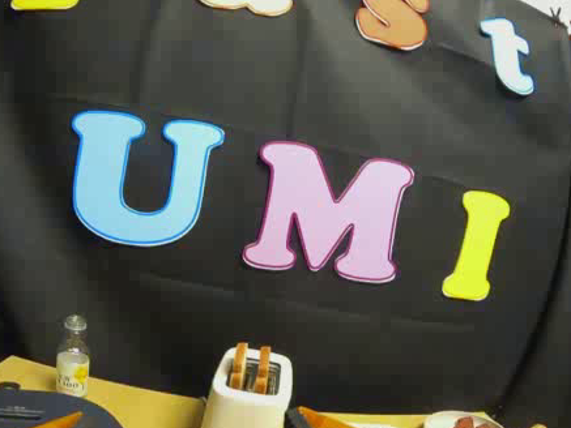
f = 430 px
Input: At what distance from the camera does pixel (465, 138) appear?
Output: 923 mm
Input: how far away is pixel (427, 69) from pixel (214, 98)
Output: 521 mm
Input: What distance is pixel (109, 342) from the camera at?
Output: 802 mm
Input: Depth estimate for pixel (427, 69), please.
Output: 922 mm
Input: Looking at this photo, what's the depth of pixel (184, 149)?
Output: 845 mm
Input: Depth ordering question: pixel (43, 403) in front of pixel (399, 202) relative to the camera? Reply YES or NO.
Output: YES
